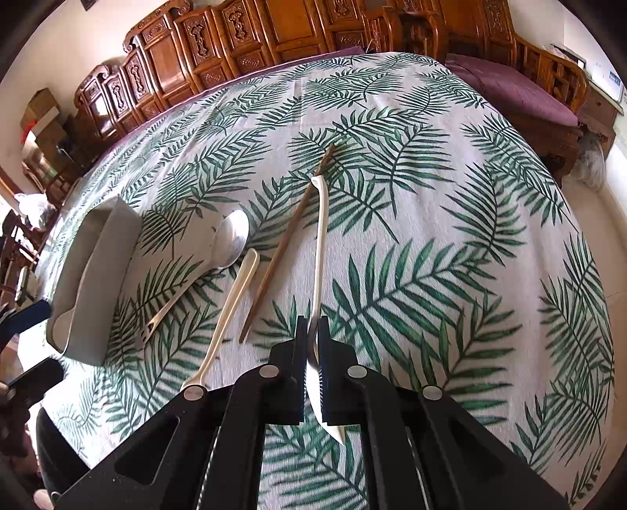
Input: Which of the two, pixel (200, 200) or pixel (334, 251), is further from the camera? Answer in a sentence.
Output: Pixel (200, 200) is deeper.
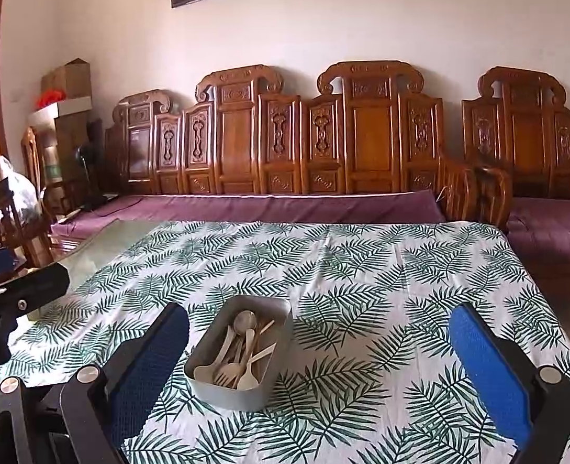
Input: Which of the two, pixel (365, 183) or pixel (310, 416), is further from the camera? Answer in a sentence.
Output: Pixel (365, 183) is deeper.
